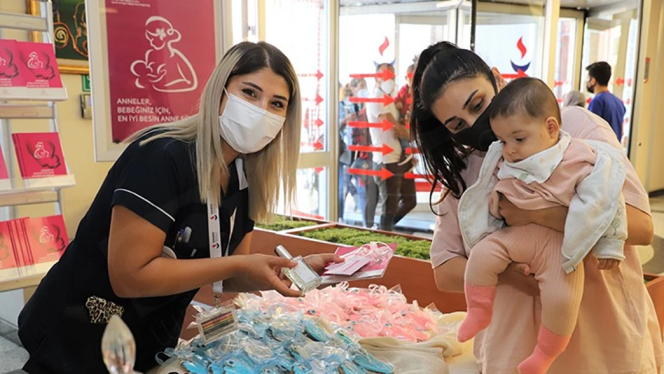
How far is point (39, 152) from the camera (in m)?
2.709
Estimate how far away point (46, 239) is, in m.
2.762
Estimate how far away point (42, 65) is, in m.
2.674
